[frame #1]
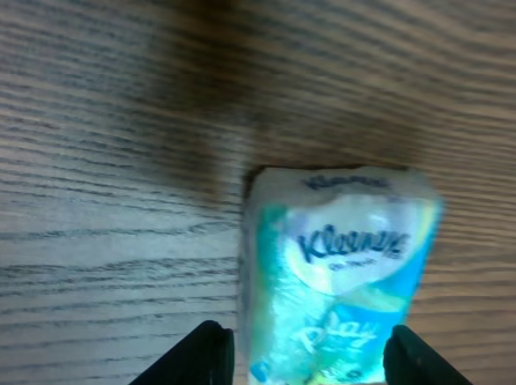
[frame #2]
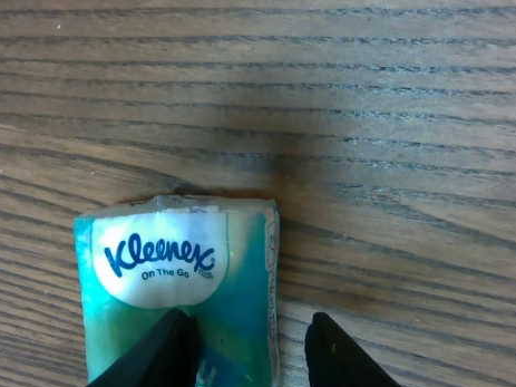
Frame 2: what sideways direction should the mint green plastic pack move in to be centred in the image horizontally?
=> Right
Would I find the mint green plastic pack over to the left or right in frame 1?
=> Right
